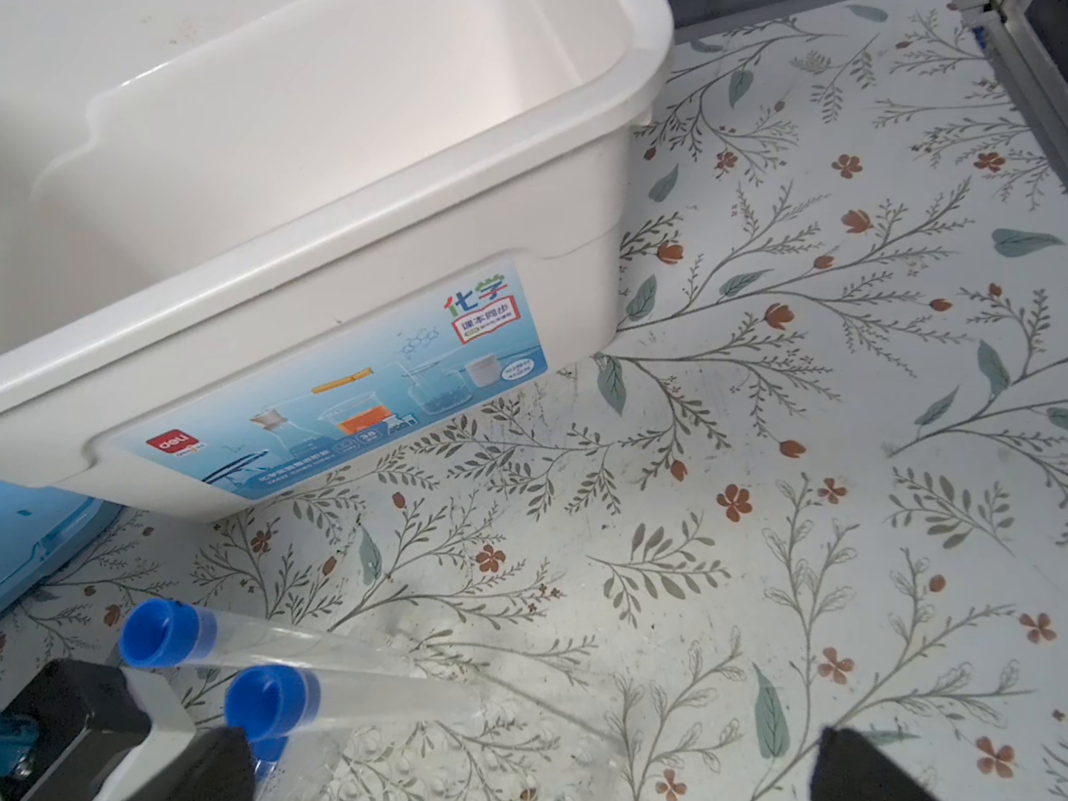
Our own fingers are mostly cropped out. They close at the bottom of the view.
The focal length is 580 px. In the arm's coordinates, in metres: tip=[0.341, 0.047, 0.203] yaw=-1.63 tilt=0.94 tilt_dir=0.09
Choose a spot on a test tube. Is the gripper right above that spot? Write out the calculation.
Test tube: pixel (169, 632)
Spot straight below the gripper: (609, 744)
Error right in the picture: about -0.098 m
Error up in the picture: about 0.026 m
Picture right, in the arm's axes = (cos(yaw), sin(yaw)) = (cos(-1.63), sin(-1.63)) = (-0.059, -0.998)
Picture up, in the arm's axes = (-sin(yaw), cos(yaw)) = (0.998, -0.059)
Move = error right * picture right + error up * picture up = -0.098 * (-0.059, -0.998) + 0.026 * (0.998, -0.059) = (0.032, 0.096) m
Target = tip + move = (0.341, 0.047) + (0.032, 0.096) = (0.373, 0.143) m
Length of the move = sqrt(0.032^2 + 0.096^2) = 0.101 m
Lined up (within 0.02 m)? 0.101 >= 0.02, so no
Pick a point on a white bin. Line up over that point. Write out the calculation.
White bin: pixel (232, 182)
Spot straight below the gripper: (609, 744)
Error right in the picture: about -0.218 m
Error up in the picture: about 0.305 m
Picture right, in the arm's axes = (cos(yaw), sin(yaw)) = (cos(-1.63), sin(-1.63)) = (-0.059, -0.998)
Picture up, in the arm's axes = (-sin(yaw), cos(yaw)) = (0.998, -0.059)
Move = error right * picture right + error up * picture up = -0.218 * (-0.059, -0.998) + 0.305 * (0.998, -0.059) = (0.317, 0.200) m
Target = tip + move = (0.341, 0.047) + (0.317, 0.200) = (0.658, 0.247) m
Length of the move = sqrt(0.317^2 + 0.200^2) = 0.375 m
Already lined up (within 0.02 m)? 0.375 >= 0.02, so no
